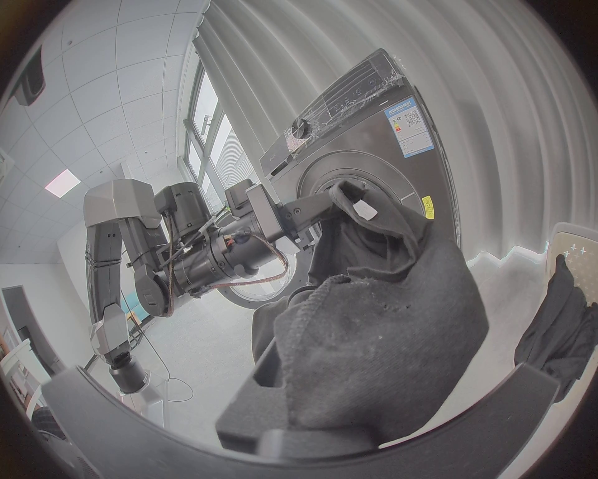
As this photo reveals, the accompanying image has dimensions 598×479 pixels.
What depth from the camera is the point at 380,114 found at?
26.7 centimetres

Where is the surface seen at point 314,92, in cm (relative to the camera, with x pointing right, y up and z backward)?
(8.2, 80.7, -69.5)

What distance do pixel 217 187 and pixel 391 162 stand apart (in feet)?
9.369

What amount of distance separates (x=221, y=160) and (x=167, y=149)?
1.689 metres

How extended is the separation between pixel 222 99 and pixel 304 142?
4.393 feet

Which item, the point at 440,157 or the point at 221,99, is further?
the point at 221,99

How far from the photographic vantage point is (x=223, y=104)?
3.576 ft

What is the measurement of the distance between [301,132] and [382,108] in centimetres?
23.0

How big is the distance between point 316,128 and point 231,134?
1.951m

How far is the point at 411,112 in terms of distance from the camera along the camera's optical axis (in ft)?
0.736

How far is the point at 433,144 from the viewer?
23.1cm

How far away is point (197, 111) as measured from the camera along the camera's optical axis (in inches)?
74.44

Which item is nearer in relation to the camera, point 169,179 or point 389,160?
point 389,160

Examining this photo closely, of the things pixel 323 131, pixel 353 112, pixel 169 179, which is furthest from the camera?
pixel 169 179

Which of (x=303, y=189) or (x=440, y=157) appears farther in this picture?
(x=303, y=189)

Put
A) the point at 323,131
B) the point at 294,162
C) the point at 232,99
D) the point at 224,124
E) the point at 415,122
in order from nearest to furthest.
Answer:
the point at 415,122
the point at 323,131
the point at 294,162
the point at 232,99
the point at 224,124

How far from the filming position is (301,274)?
66.6 cm

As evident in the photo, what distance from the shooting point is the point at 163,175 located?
3056 millimetres

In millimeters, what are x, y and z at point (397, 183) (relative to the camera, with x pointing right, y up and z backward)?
(231, 131, -332)

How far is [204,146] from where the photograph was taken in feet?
7.307

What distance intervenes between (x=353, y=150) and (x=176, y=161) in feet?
14.515

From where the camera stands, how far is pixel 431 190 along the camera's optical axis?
0.918 feet

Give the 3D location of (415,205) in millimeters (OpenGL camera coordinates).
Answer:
(273, 80, -326)
